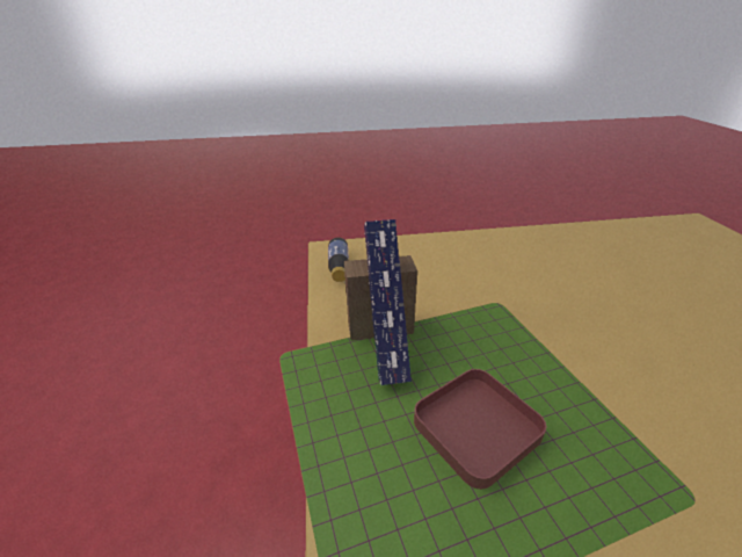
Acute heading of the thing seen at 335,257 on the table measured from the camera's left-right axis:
85 degrees
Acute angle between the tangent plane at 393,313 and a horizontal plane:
55 degrees
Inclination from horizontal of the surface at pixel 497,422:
0 degrees
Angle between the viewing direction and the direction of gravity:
56 degrees
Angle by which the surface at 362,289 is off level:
90 degrees
